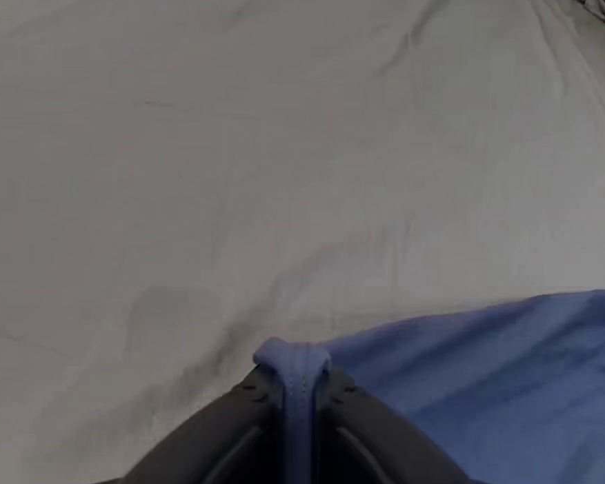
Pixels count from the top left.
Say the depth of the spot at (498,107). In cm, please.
Approx. 40.5 centimeters.

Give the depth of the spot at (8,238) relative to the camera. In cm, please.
Approx. 22.2 centimeters.

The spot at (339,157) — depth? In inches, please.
Approx. 12.4 inches.

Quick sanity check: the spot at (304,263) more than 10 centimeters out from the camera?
Yep.

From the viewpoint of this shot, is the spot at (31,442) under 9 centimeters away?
Nope.

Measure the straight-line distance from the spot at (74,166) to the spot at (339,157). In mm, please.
Approx. 211 millimeters.

